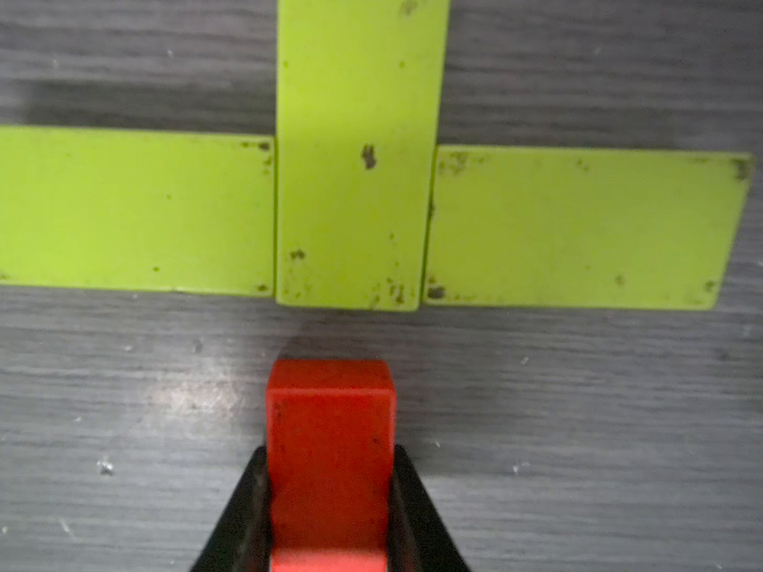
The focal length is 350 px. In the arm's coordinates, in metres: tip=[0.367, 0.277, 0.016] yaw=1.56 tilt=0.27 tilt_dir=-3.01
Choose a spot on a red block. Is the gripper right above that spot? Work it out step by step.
Red block: pixel (331, 408)
Where the gripper would land: (335, 462)
Error right in the image: about 0.000 m
Error up in the image: about 0.026 m
Image right, in the arm's axes = (cos(yaw), sin(yaw)) = (cos(1.56), sin(1.56)) = (0.011, 1.000)
Image up, in the arm's axes = (-sin(yaw), cos(yaw)) = (-1.000, 0.011)
Move = error right * image right + error up * image up = 0.000 * (0.011, 1.000) + 0.026 * (-1.000, 0.011) = (-0.026, 0.000) m
New position = tip + move = (0.367, 0.277) + (-0.026, 0.000) = (0.341, 0.277) m
Distance to move = sqrt((-0.026)^2 + 0.000^2) = 0.026 m
Lined up (within 0.02 m)? 0.026 >= 0.02, so no
